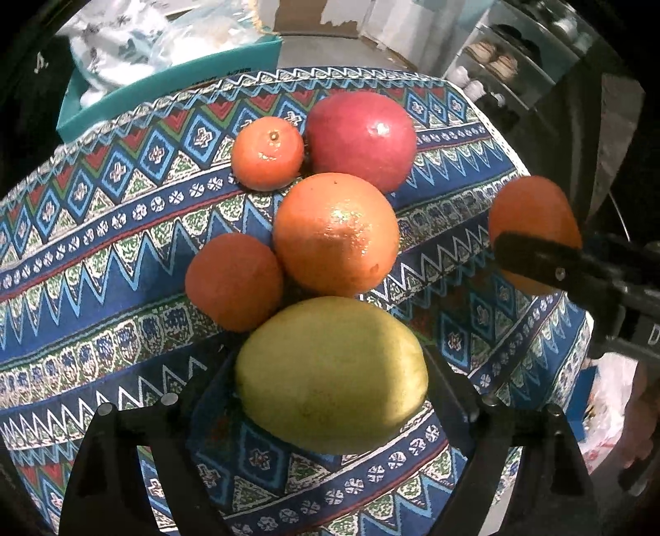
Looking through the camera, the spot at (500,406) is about 6.2 cm away.
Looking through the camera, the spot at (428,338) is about 15.3 cm away.
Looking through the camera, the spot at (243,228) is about 14.8 cm away.
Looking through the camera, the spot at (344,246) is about 10.7 cm away.
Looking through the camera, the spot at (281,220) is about 11.3 cm away.
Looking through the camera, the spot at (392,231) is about 11.6 cm away.
